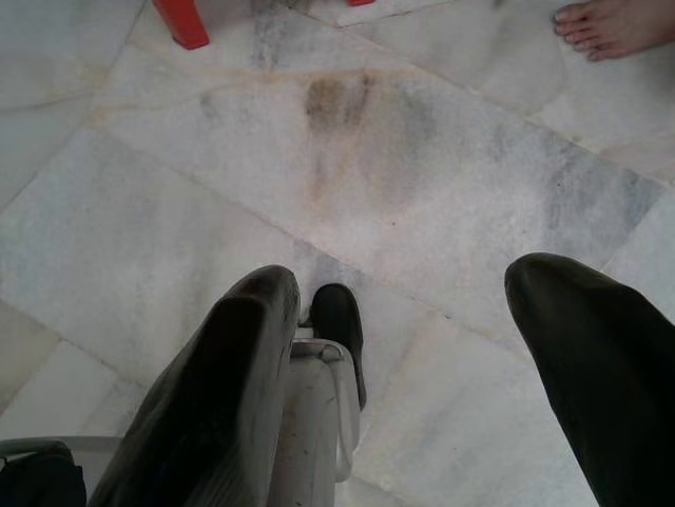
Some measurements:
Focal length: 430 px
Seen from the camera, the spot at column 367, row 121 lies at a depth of 0.661 metres.
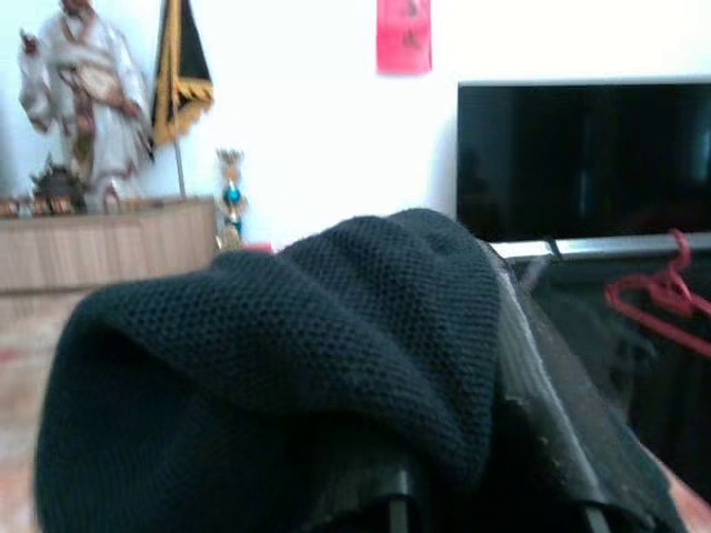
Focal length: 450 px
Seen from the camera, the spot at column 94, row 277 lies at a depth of 1.006 metres.
